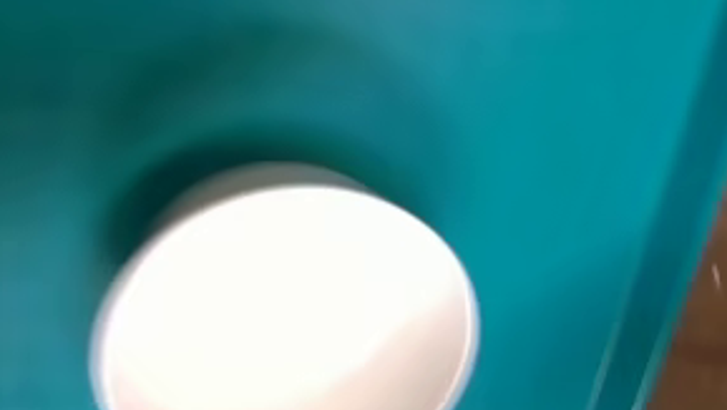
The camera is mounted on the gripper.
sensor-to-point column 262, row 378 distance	26.6 centimetres
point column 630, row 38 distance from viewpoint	29.0 centimetres
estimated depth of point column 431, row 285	26.0 centimetres
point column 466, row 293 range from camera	26.1 centimetres
